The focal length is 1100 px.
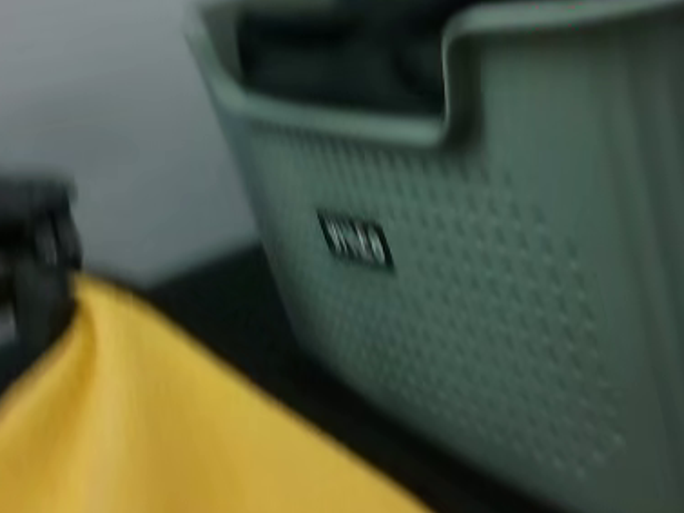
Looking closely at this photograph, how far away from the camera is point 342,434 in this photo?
0.490 meters

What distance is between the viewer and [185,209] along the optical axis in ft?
2.396

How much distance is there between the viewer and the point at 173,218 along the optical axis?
728 millimetres

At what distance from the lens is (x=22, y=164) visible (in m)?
0.676

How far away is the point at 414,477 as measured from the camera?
1.460ft

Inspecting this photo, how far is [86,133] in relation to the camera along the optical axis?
0.692m

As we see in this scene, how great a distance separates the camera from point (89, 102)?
689 millimetres

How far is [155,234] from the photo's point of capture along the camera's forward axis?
725 mm
